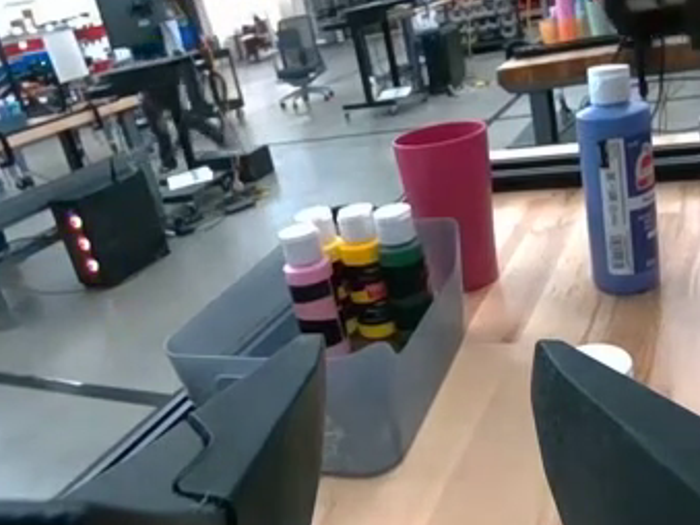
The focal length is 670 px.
The distance from the camera to point (195, 232) is 403 cm.
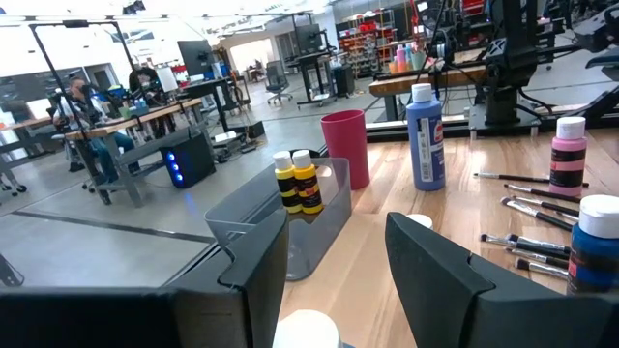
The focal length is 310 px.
The distance from the camera to point (132, 188) is 313 cm.
